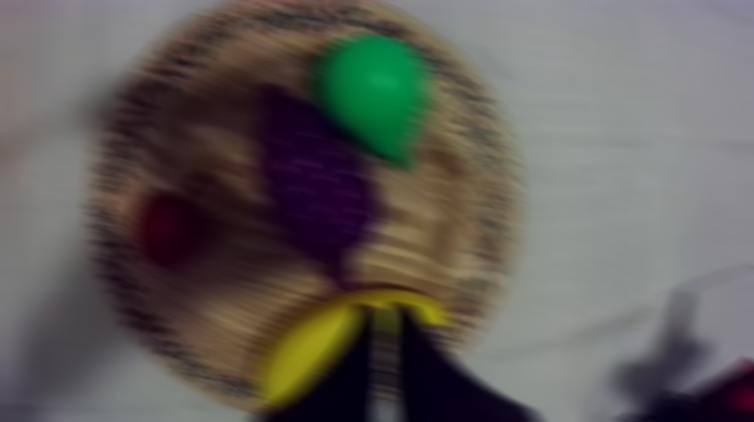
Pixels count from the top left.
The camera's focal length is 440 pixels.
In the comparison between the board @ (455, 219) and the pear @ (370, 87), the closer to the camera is the pear.
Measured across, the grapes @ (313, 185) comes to 6.5 cm.
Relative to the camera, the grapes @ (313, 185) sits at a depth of 25.9 cm.
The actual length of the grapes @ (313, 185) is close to 11.1 cm.
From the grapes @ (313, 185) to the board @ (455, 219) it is 12.4 cm.
